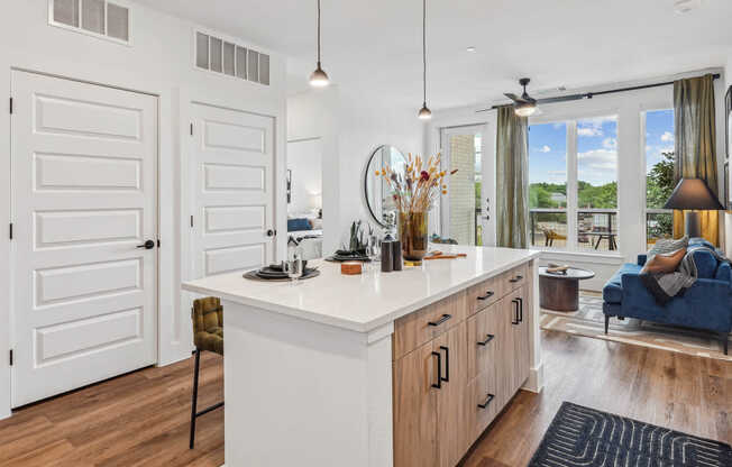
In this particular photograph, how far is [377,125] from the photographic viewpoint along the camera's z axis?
225 inches

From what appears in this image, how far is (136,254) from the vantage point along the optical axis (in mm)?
3025

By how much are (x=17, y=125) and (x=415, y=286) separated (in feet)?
8.26

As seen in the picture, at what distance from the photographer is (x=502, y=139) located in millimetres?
5961

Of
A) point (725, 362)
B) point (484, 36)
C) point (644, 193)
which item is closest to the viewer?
point (725, 362)

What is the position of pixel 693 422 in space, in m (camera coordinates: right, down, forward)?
(1.75, 1.01, 2.24)

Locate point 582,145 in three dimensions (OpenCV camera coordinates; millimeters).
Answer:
(2918, -1190, 5680)

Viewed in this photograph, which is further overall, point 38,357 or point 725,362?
point 725,362

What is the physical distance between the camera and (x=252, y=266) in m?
3.79

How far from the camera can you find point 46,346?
260 cm

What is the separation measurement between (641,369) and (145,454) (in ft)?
10.3

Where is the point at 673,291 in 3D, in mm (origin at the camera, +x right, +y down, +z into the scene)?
(2469, 465, 3383)

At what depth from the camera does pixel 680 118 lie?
4.72 m

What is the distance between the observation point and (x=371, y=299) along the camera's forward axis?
1461 millimetres

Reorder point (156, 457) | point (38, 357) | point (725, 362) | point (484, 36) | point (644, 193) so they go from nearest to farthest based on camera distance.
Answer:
point (156, 457) < point (38, 357) < point (725, 362) < point (484, 36) < point (644, 193)

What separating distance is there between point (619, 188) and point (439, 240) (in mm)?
2347

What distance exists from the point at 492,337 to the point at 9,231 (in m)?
2.76

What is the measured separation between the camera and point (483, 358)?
1932 mm

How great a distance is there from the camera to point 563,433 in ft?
7.01

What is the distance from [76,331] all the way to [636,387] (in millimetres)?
3612

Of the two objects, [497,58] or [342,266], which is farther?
[497,58]

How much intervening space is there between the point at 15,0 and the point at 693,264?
16.4ft

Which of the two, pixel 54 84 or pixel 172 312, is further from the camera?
pixel 172 312
